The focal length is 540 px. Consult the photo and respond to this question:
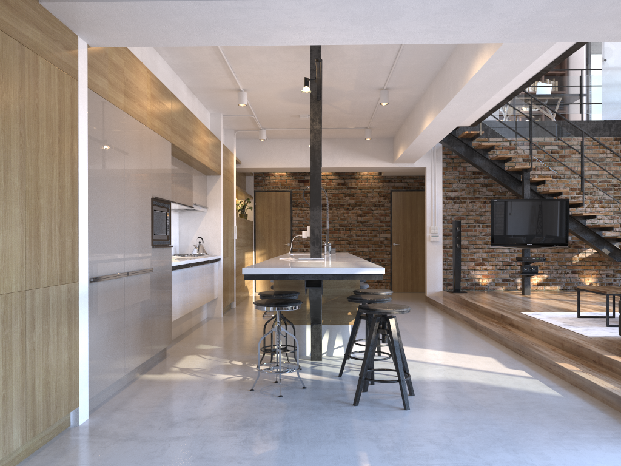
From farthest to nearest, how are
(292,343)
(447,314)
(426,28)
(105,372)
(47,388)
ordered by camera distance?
1. (447,314)
2. (292,343)
3. (105,372)
4. (426,28)
5. (47,388)

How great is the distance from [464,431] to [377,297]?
1.37m

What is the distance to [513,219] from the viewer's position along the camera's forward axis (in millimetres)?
8419

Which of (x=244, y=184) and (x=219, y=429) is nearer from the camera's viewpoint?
(x=219, y=429)

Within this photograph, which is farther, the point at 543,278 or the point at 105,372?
the point at 543,278

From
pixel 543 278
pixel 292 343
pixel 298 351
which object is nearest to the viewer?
pixel 298 351

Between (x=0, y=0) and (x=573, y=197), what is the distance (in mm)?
9159

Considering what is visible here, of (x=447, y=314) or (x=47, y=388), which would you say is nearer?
(x=47, y=388)

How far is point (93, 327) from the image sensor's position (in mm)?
3301

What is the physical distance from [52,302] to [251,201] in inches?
330

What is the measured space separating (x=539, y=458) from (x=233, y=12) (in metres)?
2.71

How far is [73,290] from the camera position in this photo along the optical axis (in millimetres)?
3044

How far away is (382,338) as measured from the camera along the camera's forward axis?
3580mm

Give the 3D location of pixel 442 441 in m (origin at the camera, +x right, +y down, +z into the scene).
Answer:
(0.70, 1.06, 2.85)

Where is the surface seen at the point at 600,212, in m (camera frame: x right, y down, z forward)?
(5.04, -0.50, 9.33)

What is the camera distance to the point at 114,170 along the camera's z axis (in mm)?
3658

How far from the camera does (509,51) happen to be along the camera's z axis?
12.7ft

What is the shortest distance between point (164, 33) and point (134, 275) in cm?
179

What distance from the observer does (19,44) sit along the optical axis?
8.21ft

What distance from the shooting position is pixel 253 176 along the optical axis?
1119 centimetres

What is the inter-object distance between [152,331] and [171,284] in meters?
0.83

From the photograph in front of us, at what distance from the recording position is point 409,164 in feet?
30.9

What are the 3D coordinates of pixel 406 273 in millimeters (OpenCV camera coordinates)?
(1979, 664, 11142)
